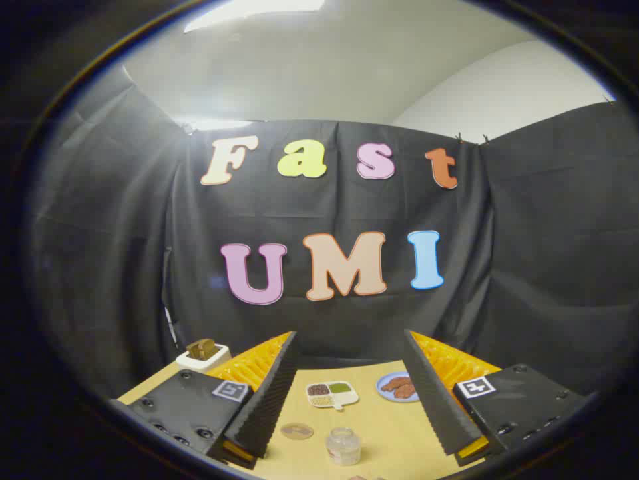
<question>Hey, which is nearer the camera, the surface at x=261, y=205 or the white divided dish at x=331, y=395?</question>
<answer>the white divided dish at x=331, y=395</answer>
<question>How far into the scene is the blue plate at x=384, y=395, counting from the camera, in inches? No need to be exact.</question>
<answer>19in</answer>
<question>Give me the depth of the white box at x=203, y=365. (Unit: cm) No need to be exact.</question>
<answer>48cm</answer>
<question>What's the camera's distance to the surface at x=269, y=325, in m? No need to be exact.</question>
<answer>0.90m</answer>
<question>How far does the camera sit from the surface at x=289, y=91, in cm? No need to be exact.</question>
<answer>152cm</answer>
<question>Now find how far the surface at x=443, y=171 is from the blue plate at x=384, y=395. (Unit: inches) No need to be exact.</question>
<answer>47in</answer>
